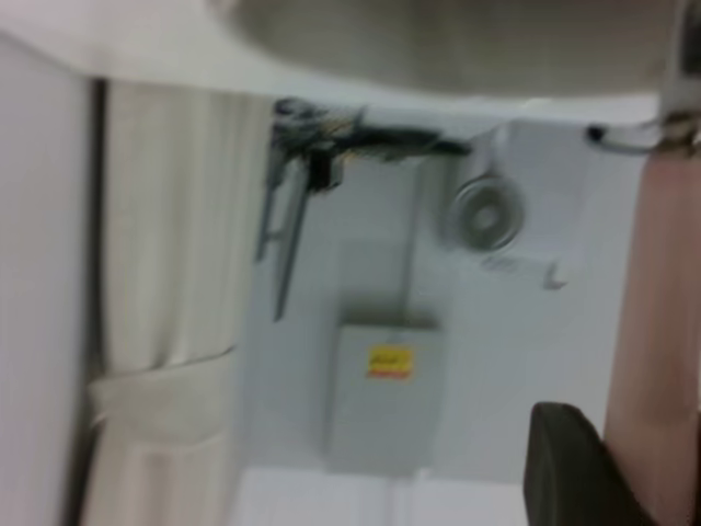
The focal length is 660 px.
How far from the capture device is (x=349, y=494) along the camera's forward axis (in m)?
3.114

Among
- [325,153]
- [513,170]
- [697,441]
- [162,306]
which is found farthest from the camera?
[513,170]

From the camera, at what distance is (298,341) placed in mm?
3043

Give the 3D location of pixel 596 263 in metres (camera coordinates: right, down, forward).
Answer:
(1.136, -0.022, 3.030)

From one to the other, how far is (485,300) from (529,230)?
0.397m

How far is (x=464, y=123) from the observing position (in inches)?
52.12

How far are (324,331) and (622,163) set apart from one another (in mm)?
1480

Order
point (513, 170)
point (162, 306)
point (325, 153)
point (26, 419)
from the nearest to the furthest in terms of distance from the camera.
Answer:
point (26, 419) → point (162, 306) → point (325, 153) → point (513, 170)

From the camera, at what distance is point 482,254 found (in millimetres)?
2916

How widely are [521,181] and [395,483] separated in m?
1.492

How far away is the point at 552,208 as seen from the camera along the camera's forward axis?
2845 mm

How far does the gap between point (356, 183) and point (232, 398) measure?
7.215ft

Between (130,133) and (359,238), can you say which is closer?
(130,133)

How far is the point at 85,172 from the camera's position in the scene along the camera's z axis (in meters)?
0.727

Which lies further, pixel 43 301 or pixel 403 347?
pixel 403 347

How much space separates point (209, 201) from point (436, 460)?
261.4cm

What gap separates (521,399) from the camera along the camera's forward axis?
3.088 meters

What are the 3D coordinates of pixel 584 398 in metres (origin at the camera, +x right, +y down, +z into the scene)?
(1.103, 0.599, 3.093)

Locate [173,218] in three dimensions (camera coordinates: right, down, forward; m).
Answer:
(-0.186, -0.054, 0.728)

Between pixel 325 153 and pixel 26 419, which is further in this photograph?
pixel 325 153

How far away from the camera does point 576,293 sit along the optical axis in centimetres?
304.0

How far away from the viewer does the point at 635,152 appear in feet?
8.491

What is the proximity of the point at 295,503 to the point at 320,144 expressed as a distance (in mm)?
1936
